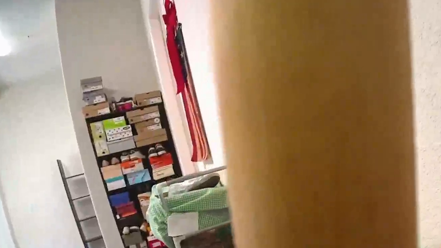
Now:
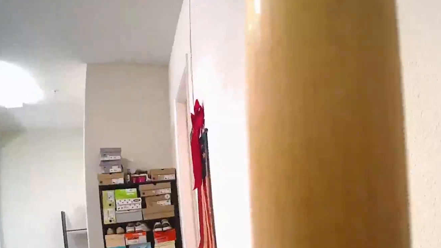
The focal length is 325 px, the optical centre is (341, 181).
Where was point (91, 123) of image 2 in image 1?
[67, 57]
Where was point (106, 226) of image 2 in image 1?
[100, 158]
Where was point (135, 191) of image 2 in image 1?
[123, 119]
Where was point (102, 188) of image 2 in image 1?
[89, 121]
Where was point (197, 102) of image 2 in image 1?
out of view
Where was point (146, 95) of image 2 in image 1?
[118, 19]
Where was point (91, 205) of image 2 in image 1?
[82, 142]
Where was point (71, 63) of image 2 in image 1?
[39, 2]
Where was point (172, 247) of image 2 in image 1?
[170, 171]
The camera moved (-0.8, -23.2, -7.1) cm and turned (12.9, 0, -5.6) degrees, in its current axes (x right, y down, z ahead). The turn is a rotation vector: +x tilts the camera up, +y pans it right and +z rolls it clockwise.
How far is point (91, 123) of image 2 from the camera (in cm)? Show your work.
In image 1: (67, 57)
Lens distortion: too large to triangulate
Estimated depth ≈ 319.5 cm
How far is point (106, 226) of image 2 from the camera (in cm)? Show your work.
In image 1: (100, 158)
Lens distortion: too large to triangulate
Estimated depth ≈ 306.0 cm
